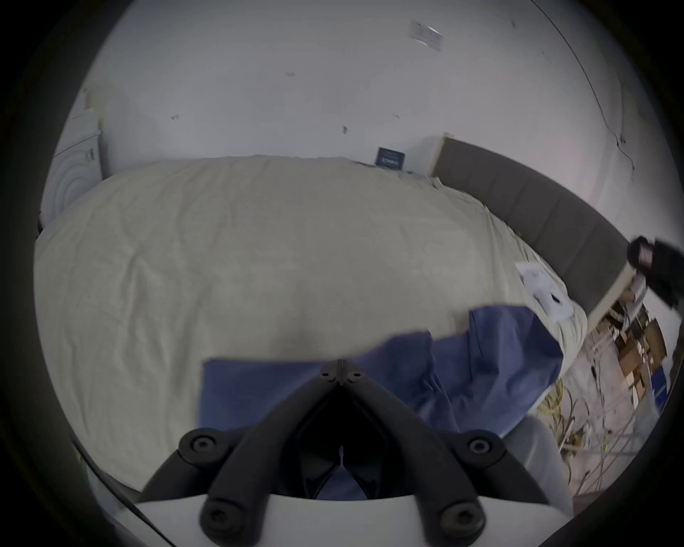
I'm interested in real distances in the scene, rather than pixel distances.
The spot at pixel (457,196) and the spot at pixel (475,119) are 89.3 cm apart.
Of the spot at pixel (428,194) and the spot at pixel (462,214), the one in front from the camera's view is the spot at pixel (462,214).
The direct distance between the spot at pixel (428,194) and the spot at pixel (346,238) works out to 49.6 cm.
